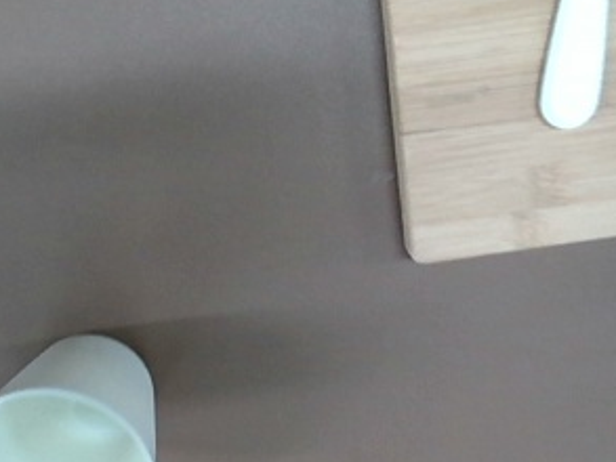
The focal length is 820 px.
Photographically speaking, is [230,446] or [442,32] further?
[230,446]

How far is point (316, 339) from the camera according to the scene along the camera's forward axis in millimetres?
369

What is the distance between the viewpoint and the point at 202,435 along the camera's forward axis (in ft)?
1.242

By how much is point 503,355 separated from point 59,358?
19.9 cm

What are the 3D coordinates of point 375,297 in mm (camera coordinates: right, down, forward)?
(30, 30, 366)

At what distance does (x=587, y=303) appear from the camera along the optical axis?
373 millimetres

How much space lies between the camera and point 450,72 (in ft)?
1.091

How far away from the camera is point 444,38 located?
1.081 ft

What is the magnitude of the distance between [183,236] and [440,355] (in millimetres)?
129

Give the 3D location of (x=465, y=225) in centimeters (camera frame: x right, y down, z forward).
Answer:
(6.6, -0.1, 34.7)

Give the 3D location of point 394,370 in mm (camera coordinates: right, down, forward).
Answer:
(40, 65, 376)

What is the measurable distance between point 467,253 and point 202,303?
0.117 meters

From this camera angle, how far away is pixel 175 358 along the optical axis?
0.368 m

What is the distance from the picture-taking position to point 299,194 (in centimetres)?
35.3

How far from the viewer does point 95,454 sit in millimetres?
351

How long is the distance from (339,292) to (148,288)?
0.280ft

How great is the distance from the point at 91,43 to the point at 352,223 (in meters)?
0.130

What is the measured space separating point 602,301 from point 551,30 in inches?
4.85

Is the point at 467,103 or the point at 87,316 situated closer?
the point at 467,103

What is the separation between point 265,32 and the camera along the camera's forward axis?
1.102 feet

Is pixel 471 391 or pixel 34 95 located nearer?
pixel 34 95
